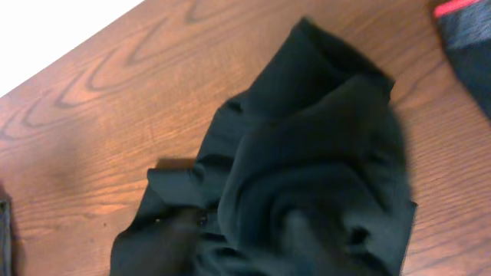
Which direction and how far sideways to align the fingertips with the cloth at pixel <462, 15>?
0.212 meters to the right

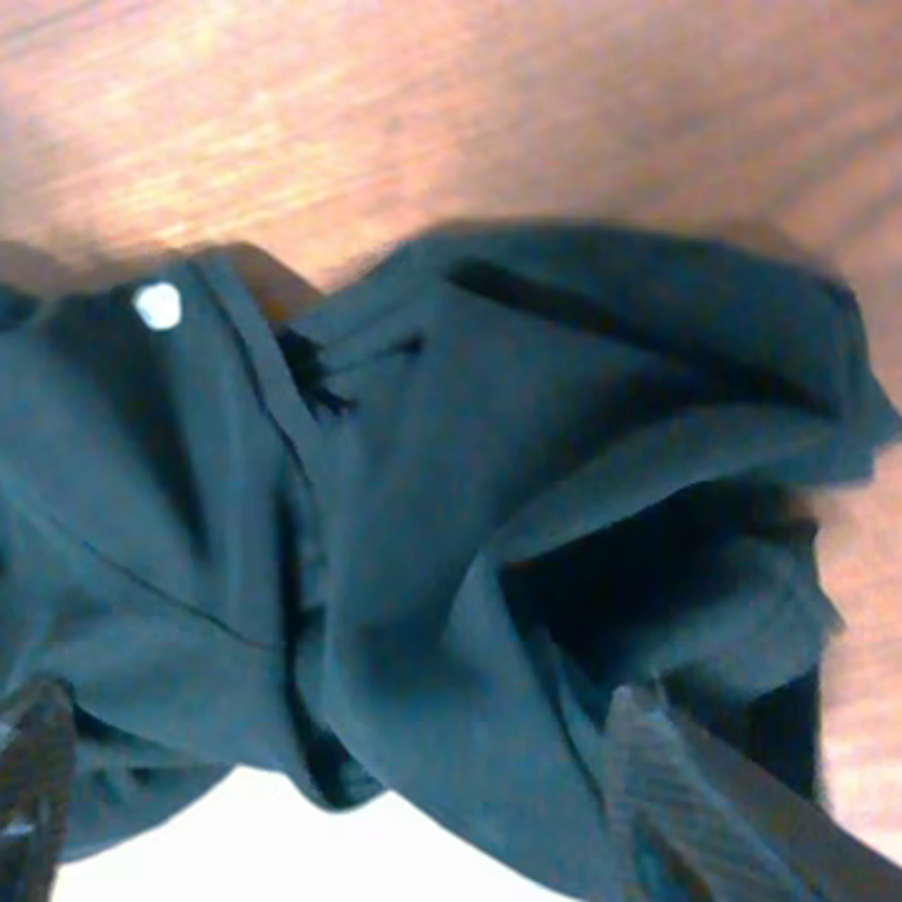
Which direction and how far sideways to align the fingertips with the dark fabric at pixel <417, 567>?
0.020 meters to the right

